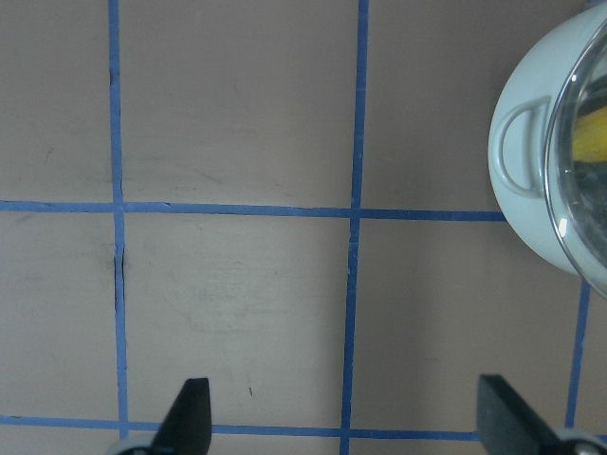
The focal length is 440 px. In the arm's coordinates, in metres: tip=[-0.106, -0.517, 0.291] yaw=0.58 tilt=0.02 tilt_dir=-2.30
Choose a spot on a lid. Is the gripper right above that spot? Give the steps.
Lid: at (582, 204)
Spot straight below the gripper: (324, 254)
Gap right in the image ≈ 0.178 m
Gap up in the image ≈ 0.056 m
Image right, in the arm's axes = (cos(yaw), sin(yaw)) = (cos(0.58), sin(0.58)) = (0.836, 0.548)
Image up, in the arm's axes = (-sin(yaw), cos(yaw)) = (-0.548, 0.836)
Move = gap right × image right + gap up × image up = 0.178 × (0.836, 0.548) + 0.056 × (-0.548, 0.836) = (0.118, 0.144) m
New position = tip + move = (-0.106, -0.517) + (0.118, 0.144) = (0.012, -0.373) m
Distance to move = √(0.118² + 0.144²) = 0.186 m
Lined up (within 0.02 m)? 0.186 ≥ 0.02, so no
